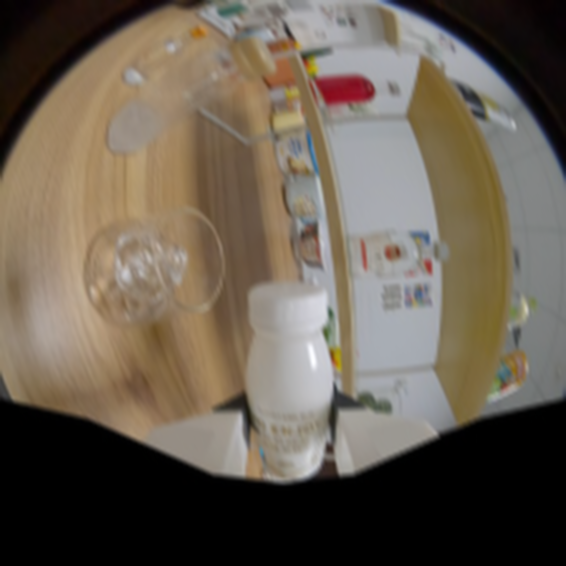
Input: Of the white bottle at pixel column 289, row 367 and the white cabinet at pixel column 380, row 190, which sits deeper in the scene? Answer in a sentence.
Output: The white cabinet is farther.
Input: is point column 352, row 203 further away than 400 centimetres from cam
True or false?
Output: false
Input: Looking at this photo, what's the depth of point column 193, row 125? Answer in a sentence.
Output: It's roughly 21.8 centimetres from the lens.
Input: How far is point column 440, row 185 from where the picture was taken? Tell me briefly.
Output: About 23.7 centimetres.
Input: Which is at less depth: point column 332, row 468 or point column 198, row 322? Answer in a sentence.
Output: Point column 198, row 322 sits closer.
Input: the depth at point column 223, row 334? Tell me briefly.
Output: Estimated at 27.1 centimetres.
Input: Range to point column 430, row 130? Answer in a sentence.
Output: I'd say 19.5 centimetres.
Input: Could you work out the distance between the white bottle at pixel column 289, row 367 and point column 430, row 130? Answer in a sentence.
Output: I get 34.7 centimetres.
